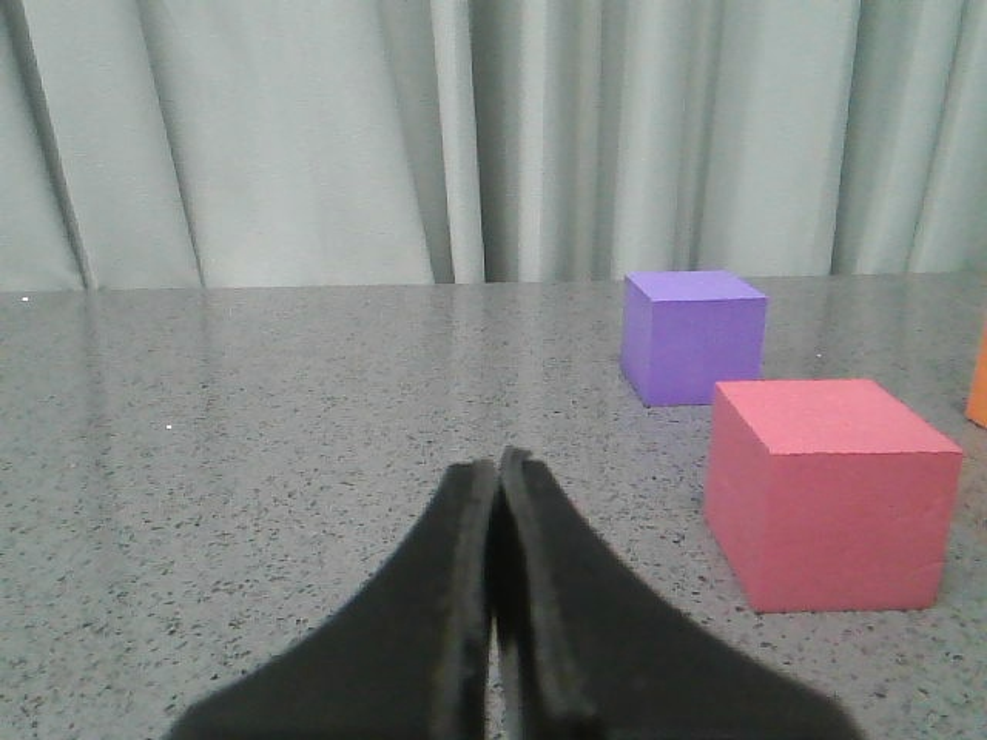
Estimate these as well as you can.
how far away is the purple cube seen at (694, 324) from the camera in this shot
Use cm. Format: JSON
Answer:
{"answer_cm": 39.3}
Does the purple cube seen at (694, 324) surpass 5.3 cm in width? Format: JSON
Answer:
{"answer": true}
